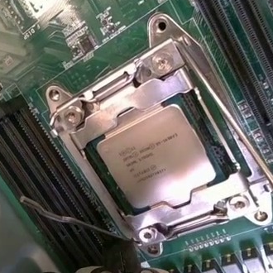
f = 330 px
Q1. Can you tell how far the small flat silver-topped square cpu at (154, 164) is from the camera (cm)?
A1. 14.8 cm

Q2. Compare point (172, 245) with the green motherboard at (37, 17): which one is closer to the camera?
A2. The green motherboard at (37, 17)

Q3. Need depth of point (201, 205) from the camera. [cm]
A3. 15.2 cm

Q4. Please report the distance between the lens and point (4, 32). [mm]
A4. 149 mm

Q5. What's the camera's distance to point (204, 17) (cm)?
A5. 13.1 cm

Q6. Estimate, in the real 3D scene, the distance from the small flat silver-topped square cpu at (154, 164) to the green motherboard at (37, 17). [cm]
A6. 8.4 cm

